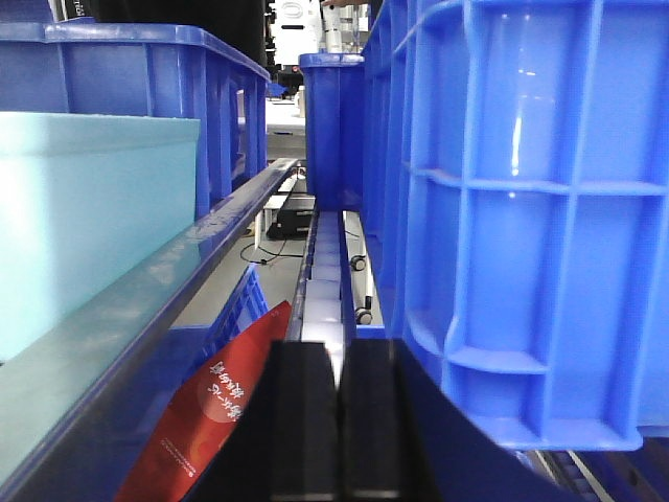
**Question:** Ranking the point at (507,100) and the point at (62,313) by distance from the camera, which comes out farther?
**Answer:** The point at (62,313)

**Question:** need distance the blue bin near (88,208) to the point at (616,129)
**Answer:** Around 230 mm

**Question:** what is distance of the blue bin near (88,208) to the camera
**Answer:** Around 256 mm

**Question:** what is distance of the point at (244,116) to the camera
**Answer:** Around 585 mm

**Question:** Can you measure the point at (182,219) to the point at (507,100)?
**Answer:** Around 300 mm

**Question:** i need the depth for the point at (182,219)
**Answer:** Around 402 mm

**Question:** Depth reading at the point at (616,129)?
**Answer:** Around 164 mm

**Question:** How far from the camera would you say the point at (125,194) is?
**Answer:** Around 303 mm

